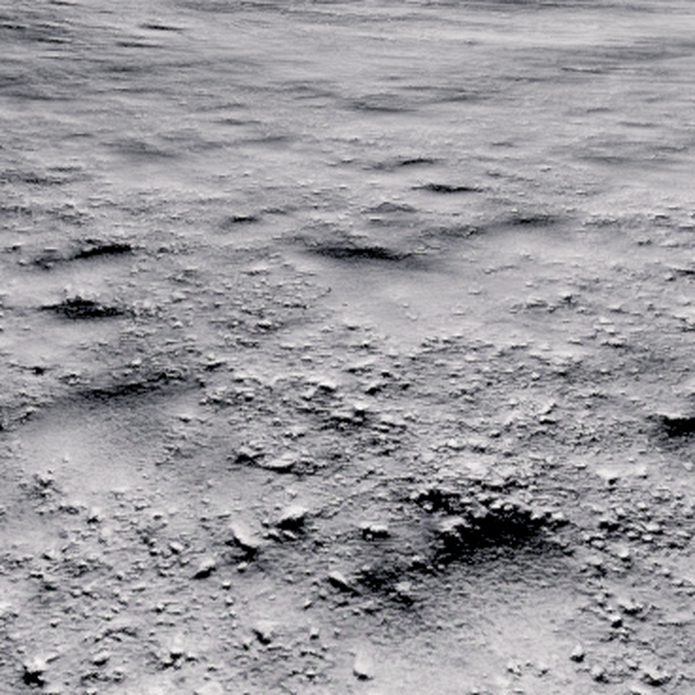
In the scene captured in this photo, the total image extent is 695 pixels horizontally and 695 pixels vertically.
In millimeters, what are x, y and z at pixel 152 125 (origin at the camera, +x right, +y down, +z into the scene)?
(-2970, -3335, 8904)

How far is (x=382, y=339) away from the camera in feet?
13.6

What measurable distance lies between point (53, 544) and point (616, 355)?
11.1 feet

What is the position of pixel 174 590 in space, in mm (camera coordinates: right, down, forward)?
(-730, 1017, 2445)

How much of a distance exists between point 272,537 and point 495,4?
29.2 metres

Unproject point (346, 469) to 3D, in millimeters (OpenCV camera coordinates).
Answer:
(-18, 619, 3065)

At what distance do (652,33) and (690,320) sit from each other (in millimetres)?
19413

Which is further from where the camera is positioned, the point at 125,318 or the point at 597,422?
the point at 125,318

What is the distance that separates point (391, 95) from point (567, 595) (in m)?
10.2

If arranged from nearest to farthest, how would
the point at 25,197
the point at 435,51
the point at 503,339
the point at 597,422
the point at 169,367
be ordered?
the point at 597,422
the point at 169,367
the point at 503,339
the point at 25,197
the point at 435,51

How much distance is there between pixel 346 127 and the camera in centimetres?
914

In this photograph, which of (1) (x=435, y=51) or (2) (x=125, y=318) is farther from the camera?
(1) (x=435, y=51)

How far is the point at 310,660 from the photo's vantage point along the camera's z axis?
2.22 m

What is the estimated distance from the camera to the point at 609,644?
2.31m

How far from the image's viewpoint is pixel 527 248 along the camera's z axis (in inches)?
215

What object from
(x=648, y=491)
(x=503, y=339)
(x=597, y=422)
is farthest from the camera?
(x=503, y=339)

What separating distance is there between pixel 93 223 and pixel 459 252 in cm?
350

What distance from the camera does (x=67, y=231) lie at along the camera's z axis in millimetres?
5581

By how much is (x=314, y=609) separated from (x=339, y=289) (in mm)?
2818

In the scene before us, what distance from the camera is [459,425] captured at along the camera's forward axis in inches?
132

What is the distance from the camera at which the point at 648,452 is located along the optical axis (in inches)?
126

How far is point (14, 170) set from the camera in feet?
23.0

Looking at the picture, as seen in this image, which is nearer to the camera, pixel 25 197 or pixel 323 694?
pixel 323 694
